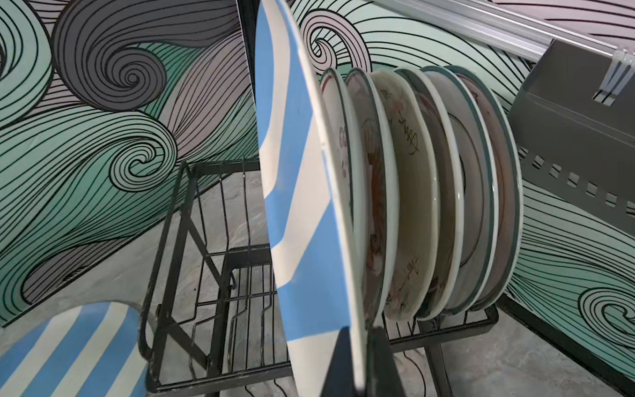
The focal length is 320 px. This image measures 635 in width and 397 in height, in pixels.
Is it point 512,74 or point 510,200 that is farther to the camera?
point 512,74

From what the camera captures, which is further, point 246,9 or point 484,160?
point 246,9

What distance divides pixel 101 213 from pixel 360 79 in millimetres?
565

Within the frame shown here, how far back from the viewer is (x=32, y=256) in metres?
0.556

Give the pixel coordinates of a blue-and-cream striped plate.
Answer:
(302, 203)

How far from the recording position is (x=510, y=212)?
0.607 feet

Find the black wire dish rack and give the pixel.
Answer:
(190, 377)

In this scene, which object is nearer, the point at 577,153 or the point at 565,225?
the point at 577,153

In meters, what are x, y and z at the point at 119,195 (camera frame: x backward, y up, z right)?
(-0.607, 0.010, -0.344)

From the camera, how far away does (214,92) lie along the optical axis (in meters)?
0.624

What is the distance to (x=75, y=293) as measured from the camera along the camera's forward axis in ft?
1.768

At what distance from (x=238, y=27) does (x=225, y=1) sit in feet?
0.165

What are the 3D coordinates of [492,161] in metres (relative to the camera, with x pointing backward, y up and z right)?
(-0.181, 0.021, 0.108)

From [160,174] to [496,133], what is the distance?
2.008ft

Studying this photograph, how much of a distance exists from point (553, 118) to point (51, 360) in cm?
63.0

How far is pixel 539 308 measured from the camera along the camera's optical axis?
49.3 cm

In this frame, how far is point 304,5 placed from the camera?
1.622ft

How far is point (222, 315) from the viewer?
48.9cm

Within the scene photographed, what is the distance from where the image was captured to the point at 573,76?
26.1 centimetres
